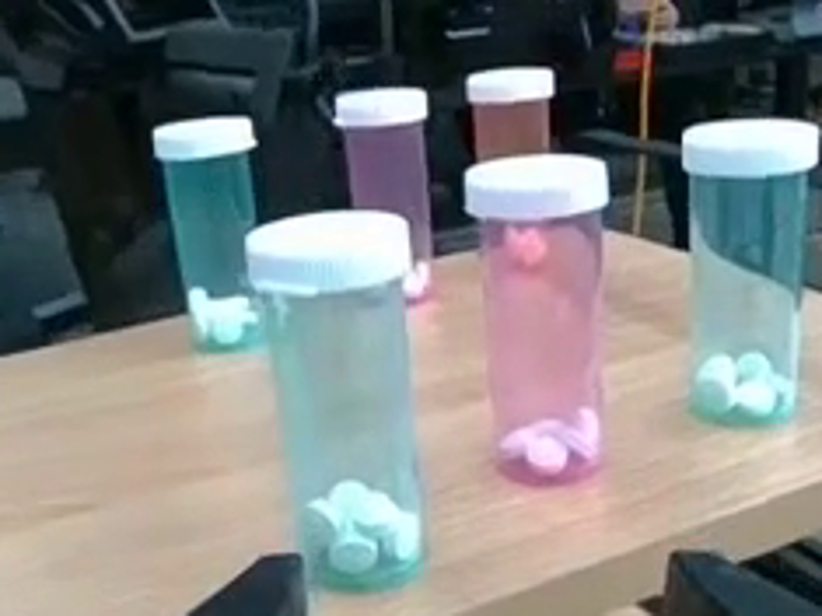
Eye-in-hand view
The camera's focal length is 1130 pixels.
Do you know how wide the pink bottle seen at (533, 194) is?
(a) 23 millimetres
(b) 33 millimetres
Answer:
a
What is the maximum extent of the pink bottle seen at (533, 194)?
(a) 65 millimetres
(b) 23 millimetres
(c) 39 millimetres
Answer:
a
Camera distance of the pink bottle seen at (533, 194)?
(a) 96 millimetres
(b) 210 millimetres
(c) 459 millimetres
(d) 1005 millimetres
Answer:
b
